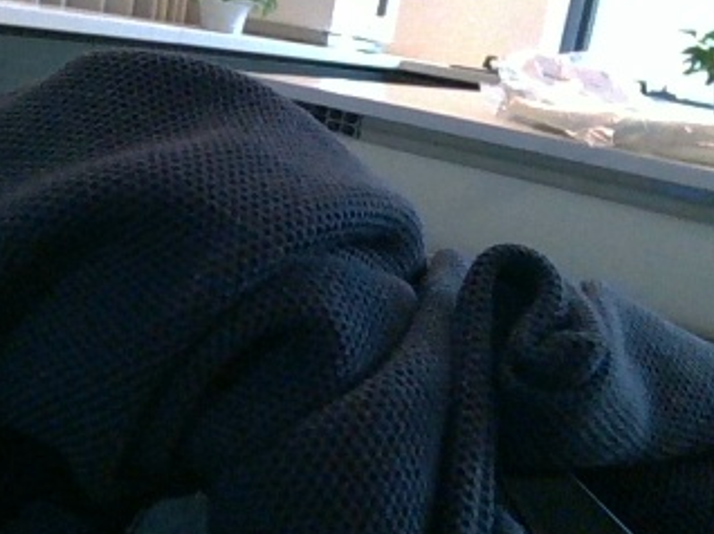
The depth of the clothes @ <182, 299> is seven centimetres.
The camera sees the spot at pixel <254, 122> at a depth of nine centimetres.
In this image, the depth of the spot at pixel <607, 532> is roughly eight centimetres.
The spot at pixel <165, 447> appears at a camera distance of seven centimetres.
Measured from the camera, the spot at pixel <46, 265> is eight centimetres away.
Depth-wise, the spot at pixel <634, 310> exceeds the spot at pixel <147, 492> by three centimetres.
